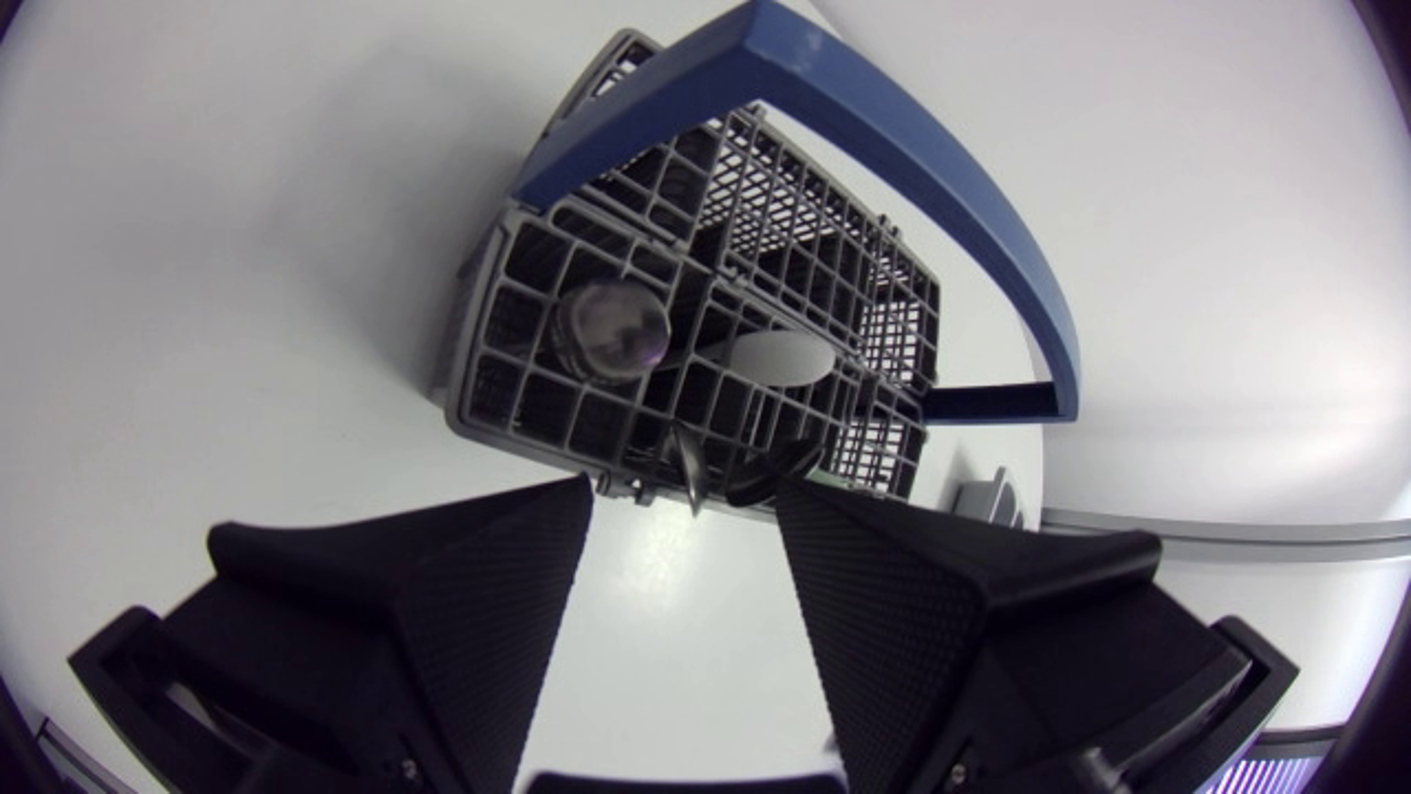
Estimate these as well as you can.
The picture puts the spoon at a depth of 153 mm.
The object referred to as the spoon is roughly 43 mm long.
